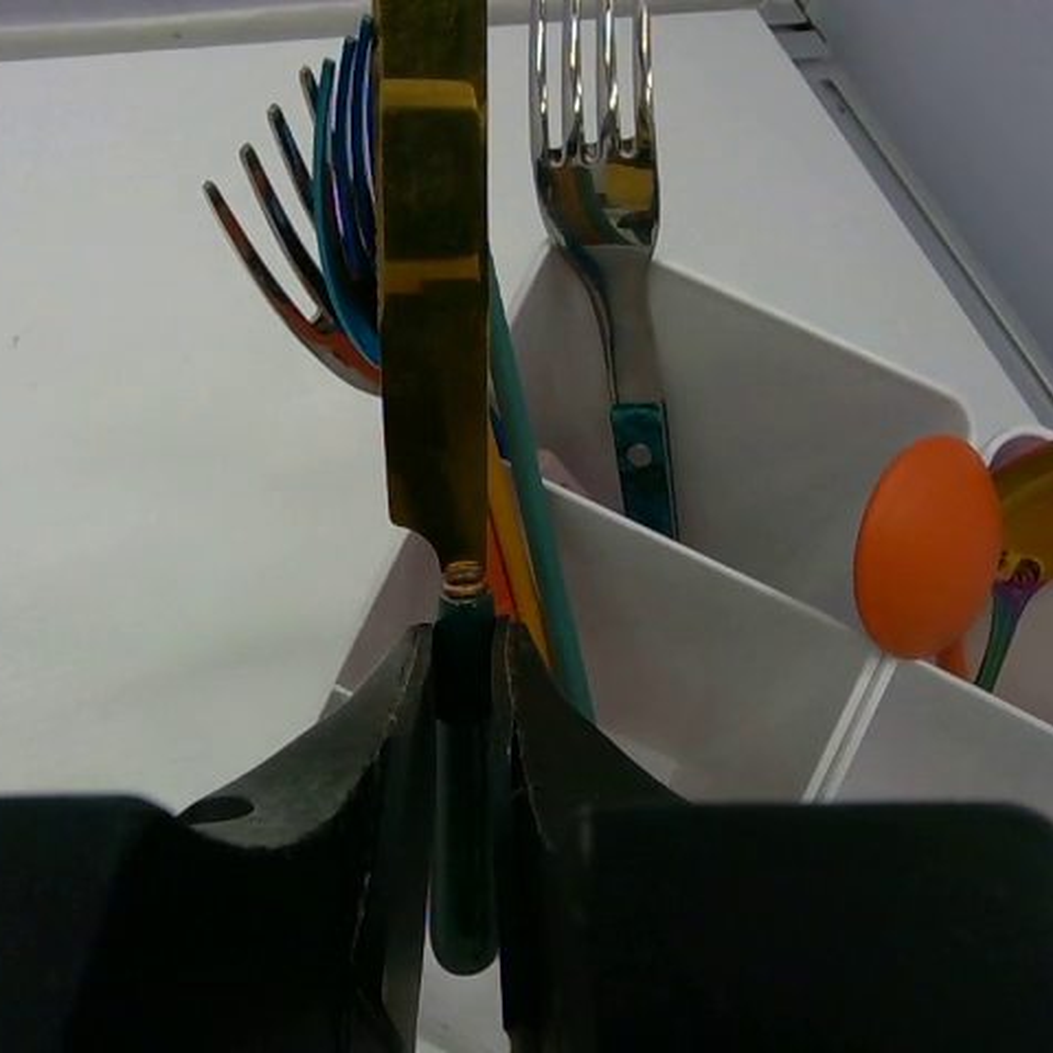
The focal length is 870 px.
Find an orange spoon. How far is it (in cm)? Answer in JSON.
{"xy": [929, 531], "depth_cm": 15.1}
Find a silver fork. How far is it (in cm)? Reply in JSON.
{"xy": [597, 180], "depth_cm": 16.5}
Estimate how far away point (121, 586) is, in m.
0.26
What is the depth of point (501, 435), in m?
0.16
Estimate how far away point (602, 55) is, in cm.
15.7
